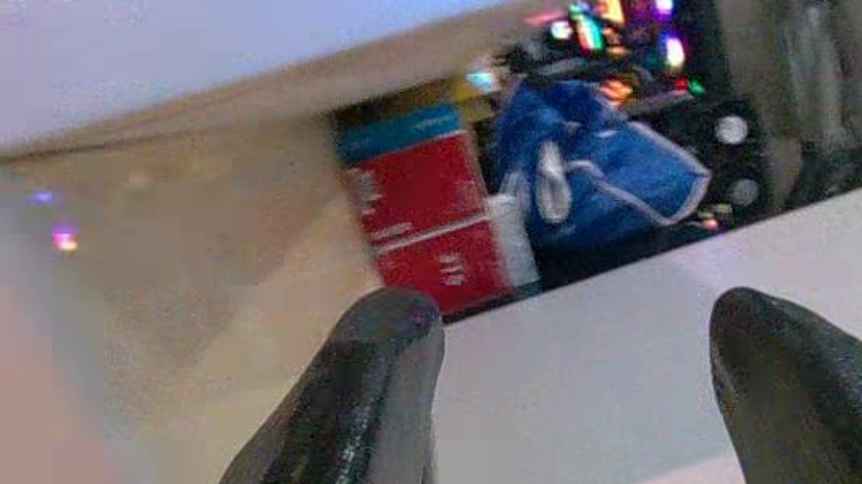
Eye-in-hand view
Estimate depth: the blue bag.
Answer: 0.856 m
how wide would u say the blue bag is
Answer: 0.256 m
